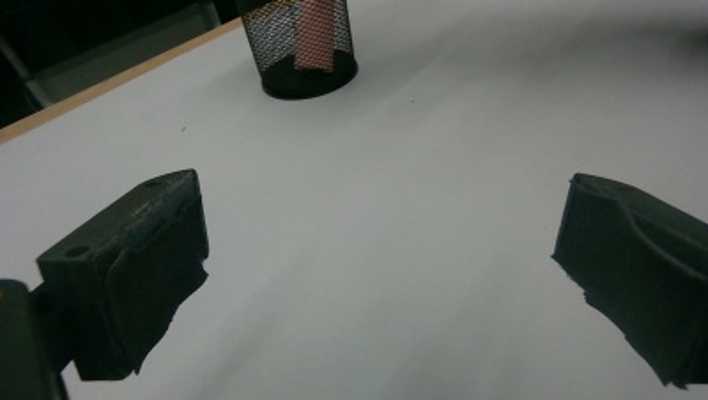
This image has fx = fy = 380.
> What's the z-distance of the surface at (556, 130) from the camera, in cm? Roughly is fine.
23 cm
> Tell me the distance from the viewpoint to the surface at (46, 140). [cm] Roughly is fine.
32 cm
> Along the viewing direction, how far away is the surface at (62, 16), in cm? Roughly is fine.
141 cm
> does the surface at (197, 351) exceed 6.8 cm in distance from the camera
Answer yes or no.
yes
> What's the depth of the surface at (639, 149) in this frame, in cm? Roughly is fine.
21 cm
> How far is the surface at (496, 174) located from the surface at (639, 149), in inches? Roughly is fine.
3 in
